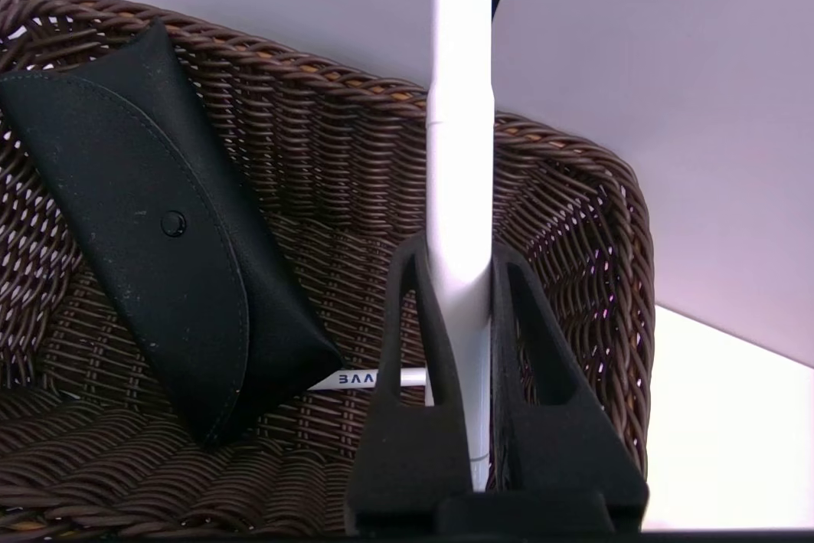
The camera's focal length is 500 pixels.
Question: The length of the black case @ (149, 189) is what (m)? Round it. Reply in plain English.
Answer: It's 0.16 m long.

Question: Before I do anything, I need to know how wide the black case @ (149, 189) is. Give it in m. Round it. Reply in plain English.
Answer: It measures about 0.07 m.

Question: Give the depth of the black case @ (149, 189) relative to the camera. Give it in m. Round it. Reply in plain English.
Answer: Around 0.20 m.

